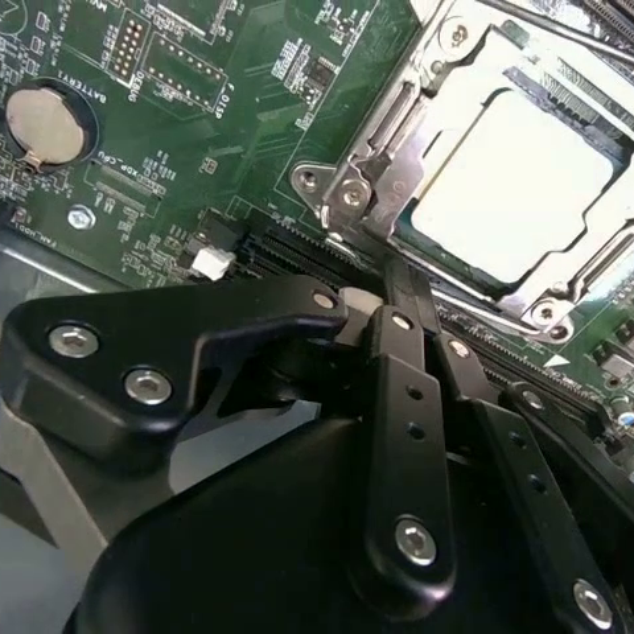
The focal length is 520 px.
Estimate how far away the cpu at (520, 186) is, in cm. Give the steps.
Physical size ≈ 4.4 cm
Edge pixels: (466, 262), (565, 125)
Size in pixels = sqrt((565 - 466)^2 + (262 - 125)^2) = 169 px
Distance = focal length * physical size / size in pixels = 520 * 4.4 / 169 = 13.5 cm
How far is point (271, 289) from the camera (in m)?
0.106
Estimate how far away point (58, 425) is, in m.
0.067
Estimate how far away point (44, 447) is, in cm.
6.7
